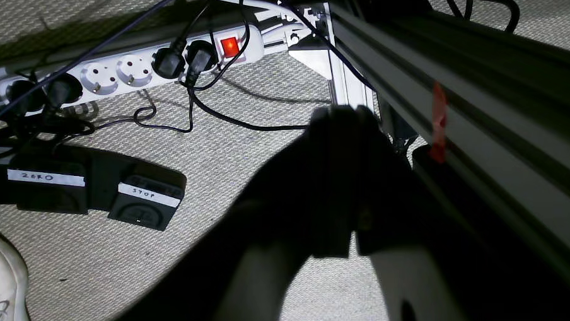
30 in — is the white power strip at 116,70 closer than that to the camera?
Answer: yes
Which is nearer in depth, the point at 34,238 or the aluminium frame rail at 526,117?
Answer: Going with the aluminium frame rail at 526,117.
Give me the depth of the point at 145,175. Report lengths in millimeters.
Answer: I'd estimate 640 mm.
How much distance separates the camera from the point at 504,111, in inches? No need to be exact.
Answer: Looks like 5 in.
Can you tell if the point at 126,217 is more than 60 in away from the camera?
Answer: no
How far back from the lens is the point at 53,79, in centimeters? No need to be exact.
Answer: I'd estimate 45 cm.
